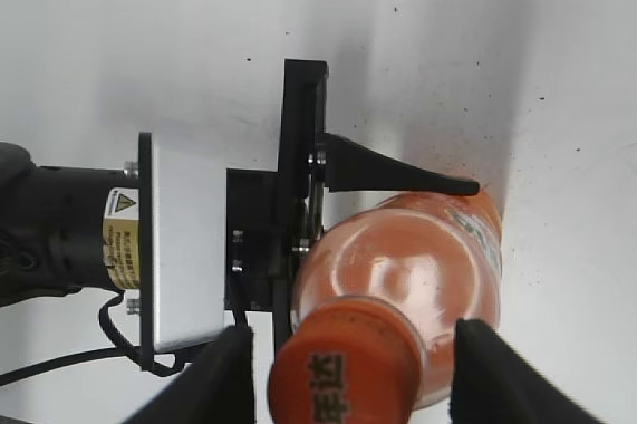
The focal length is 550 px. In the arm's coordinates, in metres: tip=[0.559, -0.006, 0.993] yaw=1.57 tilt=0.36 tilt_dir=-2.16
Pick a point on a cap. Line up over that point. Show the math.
Cap: pixel (351, 384)
Going straight down, the gripper lands at: (354, 362)
Offset right in the image ≈ 0.005 m
Offset up in the image ≈ 0.005 m, after correcting for the viewing angle (in raw pixels, the point is below the landing spot)
Image right, in the arm's axes = (cos(yaw), sin(yaw)) = (cos(1.57), sin(1.57)) = (0.001, 1.000)
Image up, in the arm's axes = (-sin(yaw), cos(yaw)) = (-1.000, 0.001)
Move = offset right × image right + offset up × image up = 0.005 × (0.001, 1.000) + 0.005 × (-1.000, 0.001) = (-0.005, 0.005) m
Target = tip + move = (0.559, -0.006) + (-0.005, 0.005) = (0.554, -0.001) m
Length of the move = √((-0.005)² + 0.005²) = 0.007 m
Lined up before the move (within 0.02 m)? 0.007 < 0.02, so yes
